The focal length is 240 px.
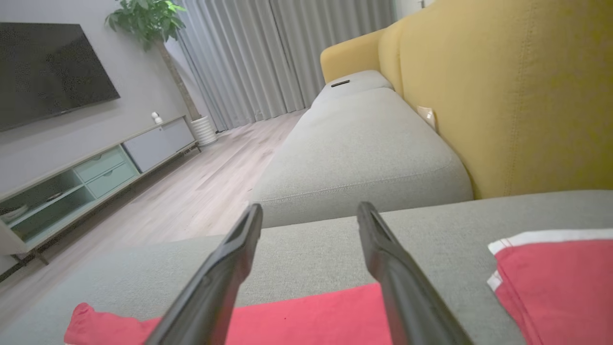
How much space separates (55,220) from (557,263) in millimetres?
2476

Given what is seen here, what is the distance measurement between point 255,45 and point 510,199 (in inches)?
150.33

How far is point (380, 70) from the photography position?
2434 millimetres

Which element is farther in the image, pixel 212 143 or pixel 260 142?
pixel 212 143

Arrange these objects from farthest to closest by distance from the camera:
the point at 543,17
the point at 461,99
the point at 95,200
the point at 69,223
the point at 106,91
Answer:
the point at 106,91 > the point at 95,200 > the point at 69,223 > the point at 461,99 > the point at 543,17

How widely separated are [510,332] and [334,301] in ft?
0.477

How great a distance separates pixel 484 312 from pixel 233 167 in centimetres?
207.8

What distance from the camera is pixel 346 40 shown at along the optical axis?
316.1cm

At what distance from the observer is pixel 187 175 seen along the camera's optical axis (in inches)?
90.13

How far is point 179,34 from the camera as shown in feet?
11.168

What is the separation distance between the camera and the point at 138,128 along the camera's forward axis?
2624 millimetres

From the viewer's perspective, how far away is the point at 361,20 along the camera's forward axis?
9.925 feet

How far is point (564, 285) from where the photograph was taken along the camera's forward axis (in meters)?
0.164

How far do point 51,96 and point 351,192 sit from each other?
8.726 ft

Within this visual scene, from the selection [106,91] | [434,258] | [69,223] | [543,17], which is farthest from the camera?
[106,91]

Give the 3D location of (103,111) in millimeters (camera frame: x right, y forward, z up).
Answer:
(-2026, 2284, 797)

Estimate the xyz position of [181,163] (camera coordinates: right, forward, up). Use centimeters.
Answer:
(-154.7, 290.1, 34.8)

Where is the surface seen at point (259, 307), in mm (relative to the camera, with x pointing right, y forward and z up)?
(-50, 249, -124)

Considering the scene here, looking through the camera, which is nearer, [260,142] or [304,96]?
[260,142]

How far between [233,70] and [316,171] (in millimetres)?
3635

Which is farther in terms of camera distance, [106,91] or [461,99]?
[106,91]

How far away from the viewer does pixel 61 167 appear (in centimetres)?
165.4

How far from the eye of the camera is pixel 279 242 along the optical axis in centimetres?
38.1
